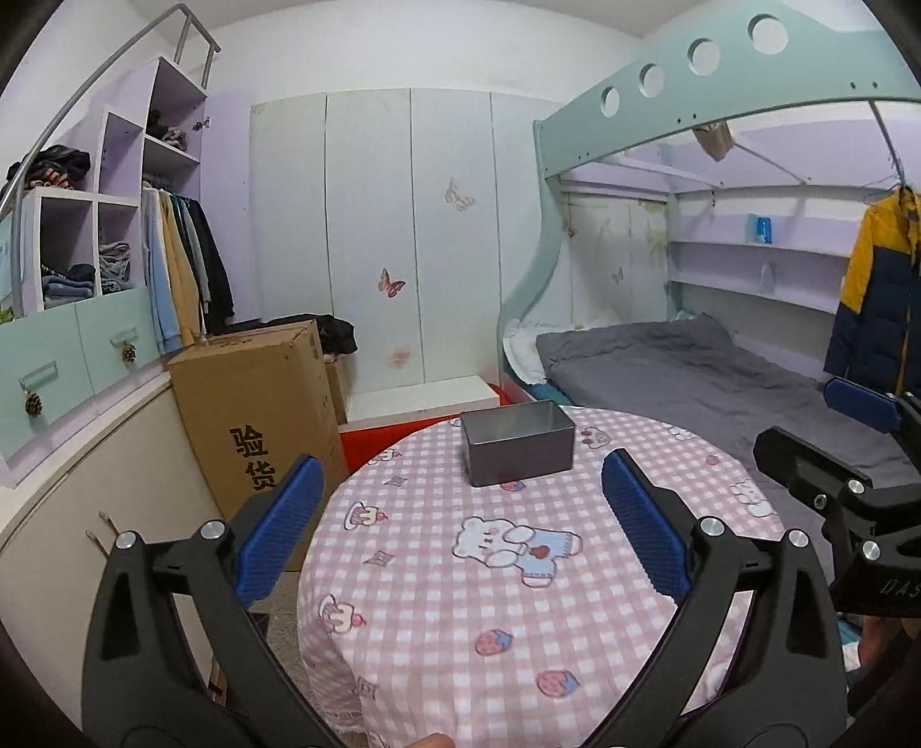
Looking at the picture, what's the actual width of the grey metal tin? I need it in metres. 0.145 metres.
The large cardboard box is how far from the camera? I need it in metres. 0.866 metres.
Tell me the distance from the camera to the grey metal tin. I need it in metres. 0.429 metres.
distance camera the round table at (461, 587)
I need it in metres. 0.279 metres.
